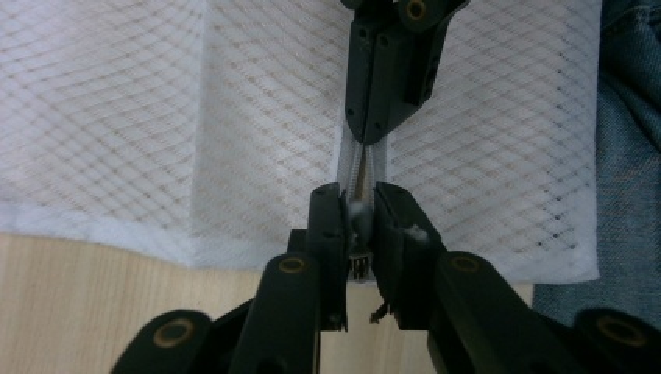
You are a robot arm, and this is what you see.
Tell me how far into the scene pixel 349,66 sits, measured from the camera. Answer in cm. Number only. 10.7
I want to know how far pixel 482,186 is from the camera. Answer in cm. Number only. 12.7
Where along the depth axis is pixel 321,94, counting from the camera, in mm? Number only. 131
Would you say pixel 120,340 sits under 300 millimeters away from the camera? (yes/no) yes
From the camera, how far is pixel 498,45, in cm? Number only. 13.0
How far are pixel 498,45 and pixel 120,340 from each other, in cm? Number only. 18.3
